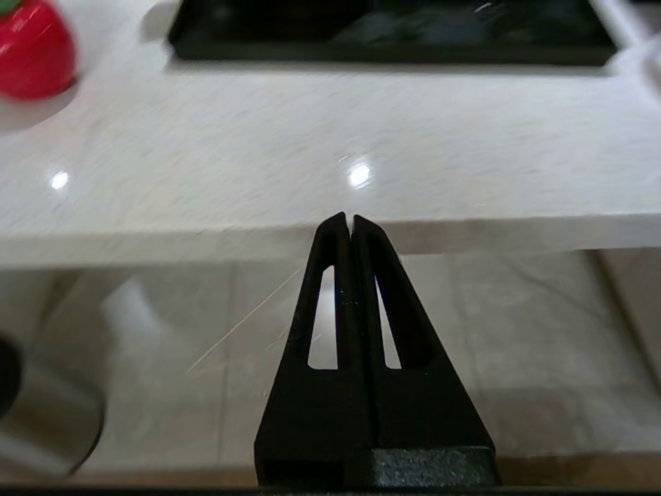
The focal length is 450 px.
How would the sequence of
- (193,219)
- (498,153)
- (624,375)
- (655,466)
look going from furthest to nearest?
(624,375) → (655,466) → (498,153) → (193,219)

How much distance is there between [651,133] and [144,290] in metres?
1.247

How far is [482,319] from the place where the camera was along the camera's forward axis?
3.948 feet

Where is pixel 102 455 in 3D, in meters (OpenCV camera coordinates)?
(-0.556, 0.506, 1.050)

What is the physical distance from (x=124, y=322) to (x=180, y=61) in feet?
3.403

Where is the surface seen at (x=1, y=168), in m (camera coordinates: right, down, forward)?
(-0.233, -0.056, 0.304)

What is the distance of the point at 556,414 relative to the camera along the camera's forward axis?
1082 mm

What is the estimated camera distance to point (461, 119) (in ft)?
1.092

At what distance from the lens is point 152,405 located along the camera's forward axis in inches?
43.80

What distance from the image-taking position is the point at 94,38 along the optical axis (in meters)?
0.390

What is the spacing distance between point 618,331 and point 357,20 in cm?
115.7

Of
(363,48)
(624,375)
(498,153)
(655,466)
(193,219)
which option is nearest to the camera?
(193,219)

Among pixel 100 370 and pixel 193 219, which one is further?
pixel 100 370

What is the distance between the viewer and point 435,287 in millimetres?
1249

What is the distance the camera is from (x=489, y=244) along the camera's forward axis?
0.302 meters

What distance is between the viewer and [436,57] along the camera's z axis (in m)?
0.365

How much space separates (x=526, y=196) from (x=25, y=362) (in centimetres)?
93.4

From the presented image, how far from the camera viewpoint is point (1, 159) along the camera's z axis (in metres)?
0.308

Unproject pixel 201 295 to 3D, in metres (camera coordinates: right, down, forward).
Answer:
(-0.374, 0.139, 1.273)

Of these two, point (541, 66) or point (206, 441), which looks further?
point (206, 441)

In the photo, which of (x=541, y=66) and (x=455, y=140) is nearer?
(x=455, y=140)

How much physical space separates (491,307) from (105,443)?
105.4 centimetres

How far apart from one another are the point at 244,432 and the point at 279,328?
0.915ft
